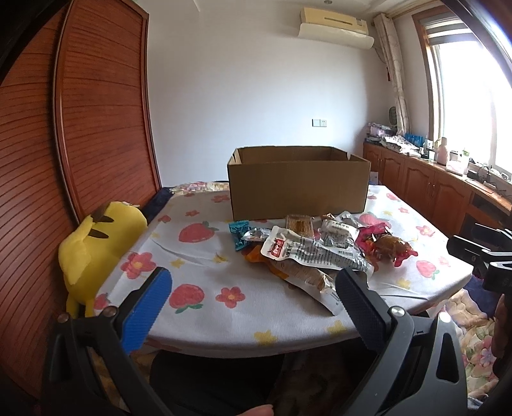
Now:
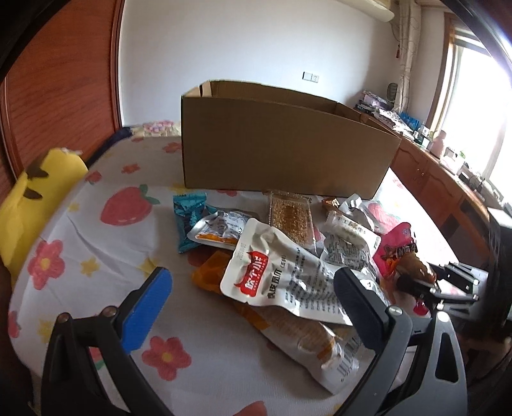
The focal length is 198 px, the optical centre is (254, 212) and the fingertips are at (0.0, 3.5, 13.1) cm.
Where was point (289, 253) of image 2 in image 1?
[296, 239]
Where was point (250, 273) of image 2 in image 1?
[275, 246]
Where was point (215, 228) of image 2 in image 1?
[256, 235]
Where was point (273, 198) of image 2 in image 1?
[289, 218]
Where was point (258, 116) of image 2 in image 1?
[272, 173]
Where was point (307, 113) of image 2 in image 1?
[304, 164]
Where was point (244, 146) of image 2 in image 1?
[267, 191]
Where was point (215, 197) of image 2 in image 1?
[254, 224]
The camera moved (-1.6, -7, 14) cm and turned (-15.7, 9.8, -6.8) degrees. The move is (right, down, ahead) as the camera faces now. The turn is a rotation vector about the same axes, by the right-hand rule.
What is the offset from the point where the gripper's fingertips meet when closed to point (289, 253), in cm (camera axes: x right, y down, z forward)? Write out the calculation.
Match in image 1: (296, 239)
Lens distortion: small
Without the rotation = (296, 239) rotated by (15.7, -9.8, 6.8) degrees = (261, 187)
Disparity in y = 187 - 253 = -66 px
Pixels from centre = 187 - 212 = -25 px
Depth = (focal length * move down - pixels from centre * move ahead) / disparity = (198 * (-7) - (-25) * 14) / (-66) = (-1386 - (-350)) / (-66) = -1036 / (-66) = 15.7 cm
Right of the camera = (x - centre x) * depth / focal length = (289 - 254) * 15.7 / 198 = 2.8 cm
Down from the camera = (y - centre y) * depth / focal length = (253 - 212) * 15.7 / 198 = 3.3 cm
From the fingertips = (right, down, depth) - fingertips = (2.8, 3.3, 15.7) - (0.0, 3.5, 13.1) = (2.8, -0.2, 2.6) cm
Between the fingers? no
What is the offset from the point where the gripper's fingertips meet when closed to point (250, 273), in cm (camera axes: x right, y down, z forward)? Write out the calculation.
Match in image 1: (275, 246)
Lens distortion: small
Without the rotation = (275, 246) rotated by (15.7, -9.8, 6.8) degrees = (240, 192)
Disparity in y = 192 - 273 = -81 px
Pixels from centre = 192 - 212 = -20 px
Depth = (focal length * move down - pixels from centre * move ahead) / disparity = (198 * (-7) - (-20) * 14) / (-81) = (-1386 - (-280)) / (-81) = -1106 / (-81) = 13.7 cm
Right of the camera: about -0.3 cm
Down from the camera: about 4.4 cm
From the fingertips = (right, down, depth) - fingertips = (-0.3, 4.4, 13.7) - (0.0, 3.5, 13.1) = (-0.3, 0.9, 0.6) cm
Between the fingers? maybe
